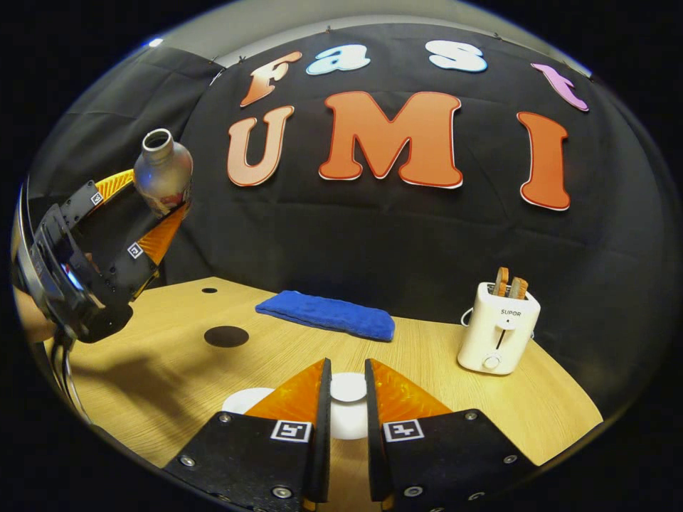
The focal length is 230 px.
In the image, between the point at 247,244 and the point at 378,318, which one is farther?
the point at 247,244

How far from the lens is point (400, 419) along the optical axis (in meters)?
0.07

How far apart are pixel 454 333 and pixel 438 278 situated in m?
0.16

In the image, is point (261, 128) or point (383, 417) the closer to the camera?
point (383, 417)

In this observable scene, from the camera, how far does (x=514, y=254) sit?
41.3cm

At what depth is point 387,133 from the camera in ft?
1.56

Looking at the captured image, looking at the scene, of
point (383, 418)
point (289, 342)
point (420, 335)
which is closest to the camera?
point (383, 418)

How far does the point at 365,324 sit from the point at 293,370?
222 millimetres

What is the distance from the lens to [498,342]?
269 mm

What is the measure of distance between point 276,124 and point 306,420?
783 mm

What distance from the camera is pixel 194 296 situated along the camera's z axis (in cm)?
59.4

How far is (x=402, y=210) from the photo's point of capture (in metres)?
0.51

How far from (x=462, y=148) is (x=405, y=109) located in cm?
18.3

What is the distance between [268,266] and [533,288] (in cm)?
76.6

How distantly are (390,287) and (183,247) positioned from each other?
0.87 m

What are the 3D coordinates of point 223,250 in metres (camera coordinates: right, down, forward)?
(-0.450, -0.025, 0.783)

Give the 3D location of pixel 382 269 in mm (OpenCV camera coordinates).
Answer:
(103, 37, 566)

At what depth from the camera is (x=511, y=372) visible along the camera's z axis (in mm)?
273

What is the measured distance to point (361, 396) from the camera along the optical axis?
3.97 inches

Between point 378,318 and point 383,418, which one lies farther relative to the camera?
point 378,318

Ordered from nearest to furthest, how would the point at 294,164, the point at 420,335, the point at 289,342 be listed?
the point at 289,342 → the point at 420,335 → the point at 294,164

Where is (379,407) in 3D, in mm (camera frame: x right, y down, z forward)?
(18, 81, 84)

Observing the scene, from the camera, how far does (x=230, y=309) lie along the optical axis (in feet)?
1.78
